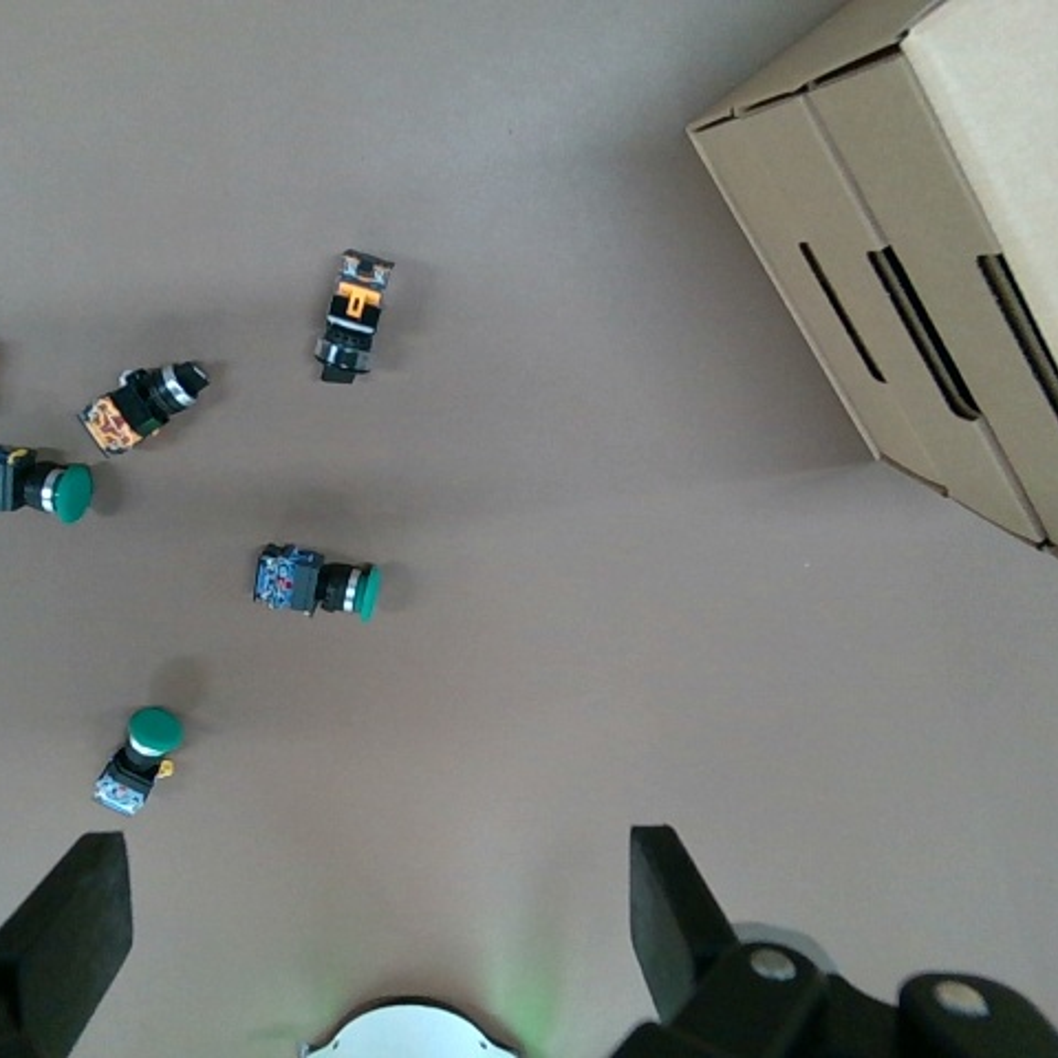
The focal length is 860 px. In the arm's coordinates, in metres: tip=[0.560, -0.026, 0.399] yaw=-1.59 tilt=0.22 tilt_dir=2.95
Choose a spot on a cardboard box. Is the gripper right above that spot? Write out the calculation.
Cardboard box: pixel (924, 170)
Where the gripper would land: (437, 420)
Error right in the picture ≈ 0.169 m
Error up in the picture ≈ 0.131 m
Picture right, in the arm's axes = (cos(yaw), sin(yaw)) = (cos(-1.59), sin(-1.59)) = (-0.019, -1.000)
Picture up, in the arm's axes = (-sin(yaw), cos(yaw)) = (1.000, -0.019)
Move = error right × picture right + error up × picture up = 0.169 × (-0.019, -1.000) + 0.131 × (1.000, -0.019) = (0.128, -0.171) m
Goal = tip + move = (0.560, -0.026) + (0.128, -0.171) = (0.688, -0.197) m
Distance to move = √(0.128² + (-0.171)²) = 0.214 m
Lined up (within 0.02 m)? 0.214 ≥ 0.02, so no
